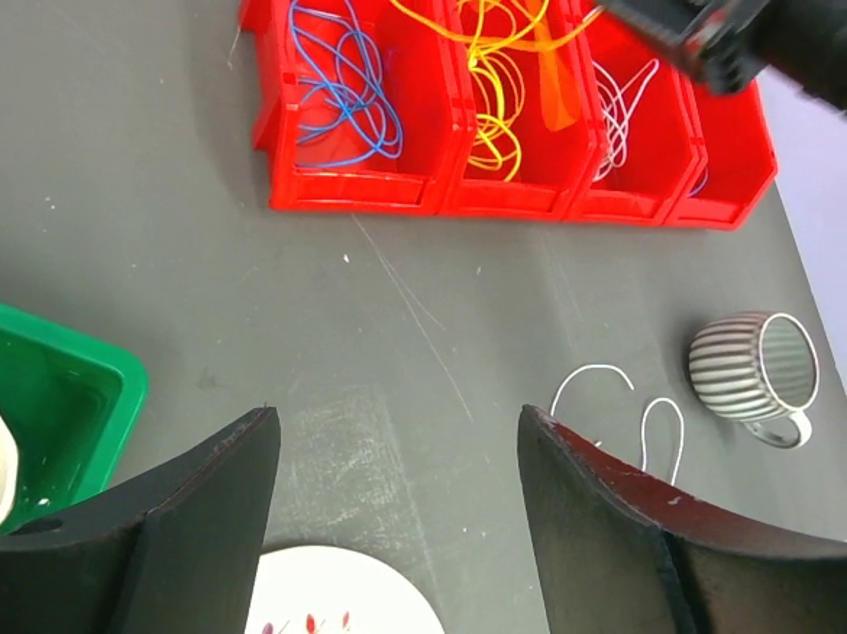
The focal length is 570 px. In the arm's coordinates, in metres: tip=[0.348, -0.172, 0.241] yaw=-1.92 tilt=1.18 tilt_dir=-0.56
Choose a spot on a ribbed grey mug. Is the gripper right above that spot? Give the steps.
Ribbed grey mug: at (755, 358)
Going straight down, the gripper lands at: (234, 463)
Offset right in the image: about 0.412 m
Offset up in the image: about 0.094 m
Image right, in the arm's axes = (cos(yaw), sin(yaw)) = (cos(-1.92), sin(-1.92)) = (-0.342, -0.940)
Image up, in the arm's axes = (-sin(yaw), cos(yaw)) = (0.940, -0.342)
Move = offset right * image right + offset up * image up = 0.412 * (-0.342, -0.940) + 0.094 * (0.940, -0.342) = (-0.053, -0.419) m
Goal = tip + move = (0.348, -0.172) + (-0.053, -0.419) = (0.295, -0.591) m
Length of the move = sqrt((-0.053)^2 + (-0.419)^2) = 0.422 m
Lined up (within 0.02 m)? 0.422 >= 0.02, so no
